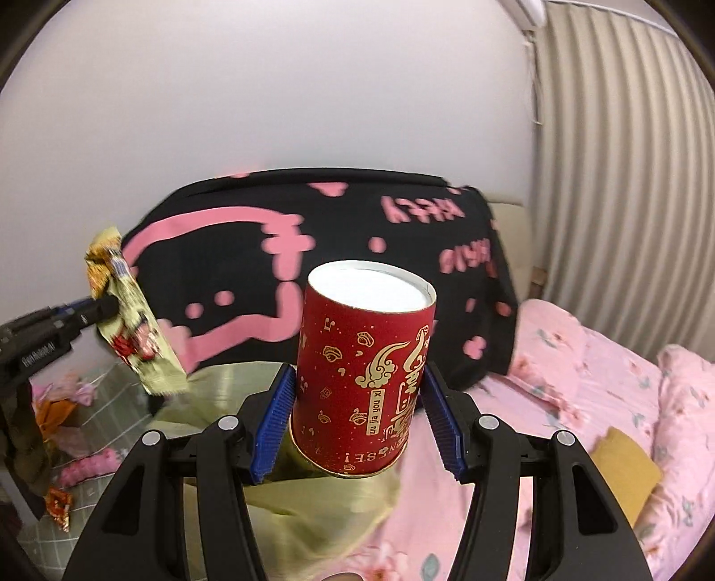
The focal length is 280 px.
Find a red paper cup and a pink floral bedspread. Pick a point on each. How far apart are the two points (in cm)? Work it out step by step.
Red paper cup: pixel (368, 315), depth: about 8.8 cm
Pink floral bedspread: pixel (413, 525), depth: about 33.3 cm
Gap across the image: about 37.0 cm
Depth gap = 33.3 - 8.8 = 24.5 cm
Straight-line distance = sqrt(gap across the image^2 + depth gap^2) = sqrt(37.0^2 + 24.5^2) = 44.4 cm
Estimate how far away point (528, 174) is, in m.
1.32
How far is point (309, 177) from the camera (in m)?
0.44
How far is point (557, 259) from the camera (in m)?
1.40
